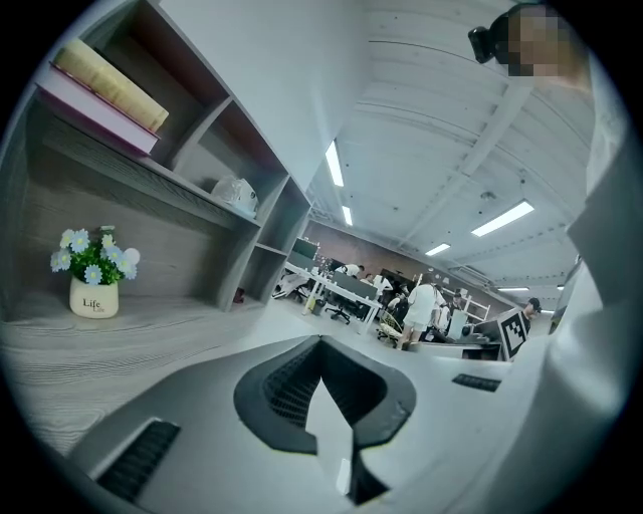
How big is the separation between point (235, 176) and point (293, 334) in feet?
2.08

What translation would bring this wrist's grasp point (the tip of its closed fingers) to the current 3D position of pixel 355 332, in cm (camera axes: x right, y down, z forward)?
(66.7, 150.2, 276.9)

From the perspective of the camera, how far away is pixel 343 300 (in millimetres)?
3462

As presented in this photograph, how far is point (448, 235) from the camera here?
3.15 m

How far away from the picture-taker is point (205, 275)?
0.48 m

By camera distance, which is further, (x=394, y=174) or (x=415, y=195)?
(x=415, y=195)

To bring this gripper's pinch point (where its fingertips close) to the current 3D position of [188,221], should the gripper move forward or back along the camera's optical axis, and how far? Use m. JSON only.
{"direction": "forward", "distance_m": 0.247}

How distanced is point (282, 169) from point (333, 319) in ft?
10.59

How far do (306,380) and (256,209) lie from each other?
0.53 m

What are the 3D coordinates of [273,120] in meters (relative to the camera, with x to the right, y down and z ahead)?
(-0.189, -0.533, 0.459)

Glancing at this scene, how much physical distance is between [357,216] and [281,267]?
13.952 feet

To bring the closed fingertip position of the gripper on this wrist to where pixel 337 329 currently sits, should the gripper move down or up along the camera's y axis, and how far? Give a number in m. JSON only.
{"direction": "down", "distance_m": 1.320}

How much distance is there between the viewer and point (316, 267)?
2.94 m

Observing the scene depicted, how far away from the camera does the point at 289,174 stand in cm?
50.1

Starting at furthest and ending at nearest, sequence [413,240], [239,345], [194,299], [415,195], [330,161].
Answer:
1. [413,240]
2. [415,195]
3. [330,161]
4. [194,299]
5. [239,345]

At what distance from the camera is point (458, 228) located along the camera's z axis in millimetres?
2678

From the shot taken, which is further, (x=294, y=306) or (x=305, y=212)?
(x=294, y=306)

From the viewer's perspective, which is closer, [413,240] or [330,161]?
[330,161]

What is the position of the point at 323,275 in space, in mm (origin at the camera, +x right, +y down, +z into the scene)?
(16, 358, 2909)

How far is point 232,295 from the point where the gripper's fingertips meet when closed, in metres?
0.50

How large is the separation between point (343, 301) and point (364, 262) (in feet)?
6.64

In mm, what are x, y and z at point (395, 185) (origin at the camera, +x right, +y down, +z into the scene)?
(1385, -1367, 2552)

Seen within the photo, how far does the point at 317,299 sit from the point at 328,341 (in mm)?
3169

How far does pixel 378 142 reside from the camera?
179.8cm

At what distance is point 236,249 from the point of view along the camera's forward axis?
1.642 ft

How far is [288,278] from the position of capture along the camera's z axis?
3.15m

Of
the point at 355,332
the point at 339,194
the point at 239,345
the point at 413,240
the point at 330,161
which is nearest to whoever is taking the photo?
the point at 239,345
